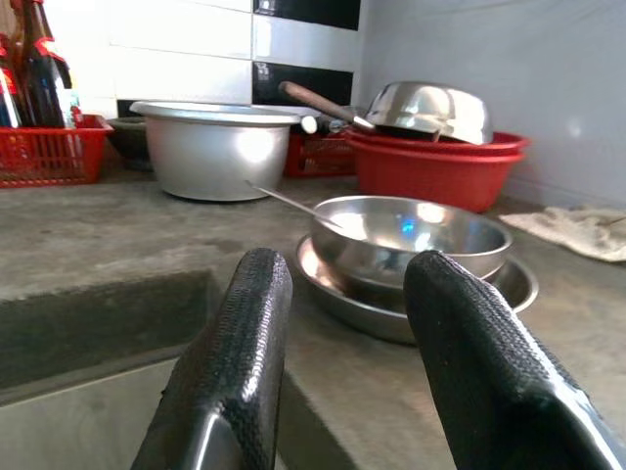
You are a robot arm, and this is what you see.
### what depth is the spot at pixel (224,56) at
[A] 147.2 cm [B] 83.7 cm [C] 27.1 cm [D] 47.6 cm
B

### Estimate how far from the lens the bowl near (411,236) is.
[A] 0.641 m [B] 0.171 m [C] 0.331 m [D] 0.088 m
C

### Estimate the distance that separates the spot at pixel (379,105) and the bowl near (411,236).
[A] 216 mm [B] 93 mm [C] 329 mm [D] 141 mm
C

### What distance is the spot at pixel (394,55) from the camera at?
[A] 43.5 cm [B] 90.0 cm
B

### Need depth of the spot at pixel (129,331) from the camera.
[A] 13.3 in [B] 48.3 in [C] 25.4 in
A

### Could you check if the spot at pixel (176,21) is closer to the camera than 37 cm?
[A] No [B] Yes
A

